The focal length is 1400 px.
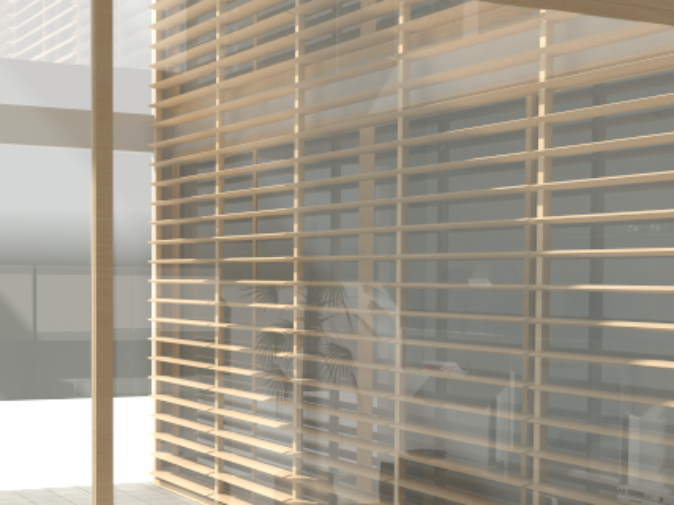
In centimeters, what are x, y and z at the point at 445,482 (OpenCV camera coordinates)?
(36, 75, 453)

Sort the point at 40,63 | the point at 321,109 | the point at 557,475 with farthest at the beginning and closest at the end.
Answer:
the point at 557,475, the point at 321,109, the point at 40,63

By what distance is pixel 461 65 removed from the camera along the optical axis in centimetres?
458

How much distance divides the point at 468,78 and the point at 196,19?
0.93 m

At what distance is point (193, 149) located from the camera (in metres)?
4.18

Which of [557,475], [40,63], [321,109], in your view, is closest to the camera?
[40,63]

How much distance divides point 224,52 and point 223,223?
1.64ft

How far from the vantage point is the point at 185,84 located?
164 inches

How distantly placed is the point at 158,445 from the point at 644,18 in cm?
225

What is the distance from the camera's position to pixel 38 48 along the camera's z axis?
158 inches

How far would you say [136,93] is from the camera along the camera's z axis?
4.10 metres

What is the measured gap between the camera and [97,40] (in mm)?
4055

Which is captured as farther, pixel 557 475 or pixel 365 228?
pixel 557 475

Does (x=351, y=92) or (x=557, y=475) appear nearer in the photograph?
(x=351, y=92)

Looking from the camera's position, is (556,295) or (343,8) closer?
(343,8)

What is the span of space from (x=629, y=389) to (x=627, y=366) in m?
0.08

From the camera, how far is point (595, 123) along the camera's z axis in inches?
189

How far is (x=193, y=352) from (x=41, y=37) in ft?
3.22

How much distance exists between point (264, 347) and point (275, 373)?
9 centimetres

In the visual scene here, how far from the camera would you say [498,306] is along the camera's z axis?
15.2ft

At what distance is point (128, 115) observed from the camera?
13.4 feet

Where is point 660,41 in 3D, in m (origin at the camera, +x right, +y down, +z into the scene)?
(1.14, -0.74, 4.93)

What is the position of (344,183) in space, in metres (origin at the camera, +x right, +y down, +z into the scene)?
(0.03, -0.21, 4.39)
